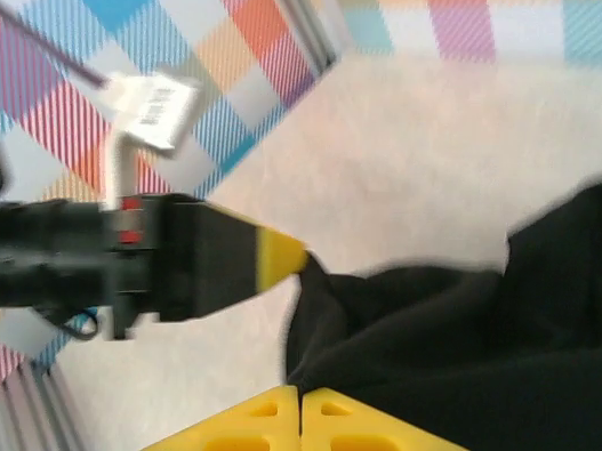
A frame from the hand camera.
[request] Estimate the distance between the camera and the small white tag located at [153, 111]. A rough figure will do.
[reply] The small white tag located at [153, 111] sits about 217 mm away.
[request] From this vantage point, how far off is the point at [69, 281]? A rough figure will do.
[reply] I'd estimate 211 mm.
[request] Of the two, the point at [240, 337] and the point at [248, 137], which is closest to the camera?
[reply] The point at [240, 337] is closer.
